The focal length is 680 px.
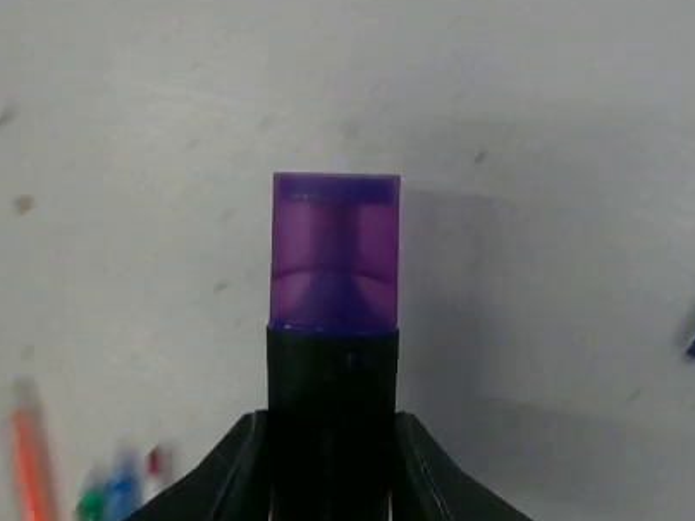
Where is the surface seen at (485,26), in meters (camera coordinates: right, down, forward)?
(0.033, -0.055, 0.163)

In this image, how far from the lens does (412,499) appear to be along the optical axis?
9.7cm

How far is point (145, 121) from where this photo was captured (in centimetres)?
19.2

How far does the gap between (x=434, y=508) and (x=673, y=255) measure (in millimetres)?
96

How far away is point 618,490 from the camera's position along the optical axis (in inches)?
6.37

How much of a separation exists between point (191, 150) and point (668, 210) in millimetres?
122

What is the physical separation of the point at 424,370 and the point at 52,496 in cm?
13.0

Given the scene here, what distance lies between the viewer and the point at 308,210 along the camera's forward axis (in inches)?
5.15

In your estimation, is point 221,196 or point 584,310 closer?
point 584,310

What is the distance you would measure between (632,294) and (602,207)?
2.2 centimetres

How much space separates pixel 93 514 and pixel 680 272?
0.180m

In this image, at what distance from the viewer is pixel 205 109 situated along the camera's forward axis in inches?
7.34

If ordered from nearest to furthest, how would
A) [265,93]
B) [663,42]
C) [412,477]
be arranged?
[412,477] < [663,42] < [265,93]

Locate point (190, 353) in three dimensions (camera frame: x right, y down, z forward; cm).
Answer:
(-4.6, 2.7, 19.4)

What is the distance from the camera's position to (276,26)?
7.04 inches

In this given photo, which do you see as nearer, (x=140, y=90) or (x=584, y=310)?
(x=584, y=310)

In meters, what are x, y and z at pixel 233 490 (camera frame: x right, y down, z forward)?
(-0.017, 0.033, 0.096)

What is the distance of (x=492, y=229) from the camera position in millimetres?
166

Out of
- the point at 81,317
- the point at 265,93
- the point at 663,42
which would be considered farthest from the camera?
the point at 81,317

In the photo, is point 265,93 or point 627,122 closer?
point 627,122

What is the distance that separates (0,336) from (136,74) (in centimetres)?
9.5

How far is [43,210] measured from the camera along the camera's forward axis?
0.205m

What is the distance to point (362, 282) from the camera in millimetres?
130
